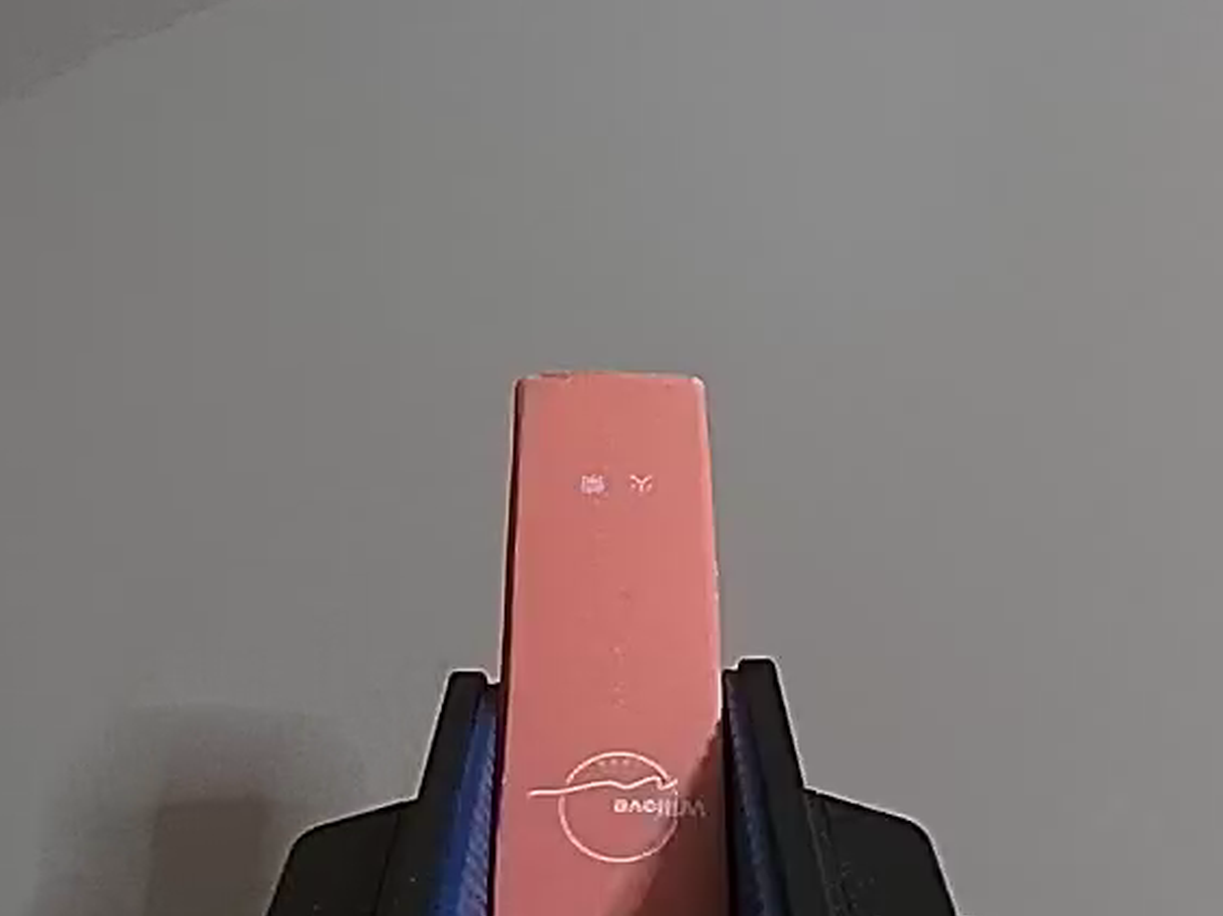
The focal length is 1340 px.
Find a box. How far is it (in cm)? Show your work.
Location: (615, 681)
Opposite edges: (496, 715), (724, 715)
Size in pixels = 724 − 496 = 228 px
Actual size ≈ 1.9 cm
Distance from the camera = focal length × actual size ÷ size in pixels = 1340 × 1.9 ÷ 228 = 11.2 cm
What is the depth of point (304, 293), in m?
0.290
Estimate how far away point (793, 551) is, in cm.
22.2
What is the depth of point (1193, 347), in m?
0.239
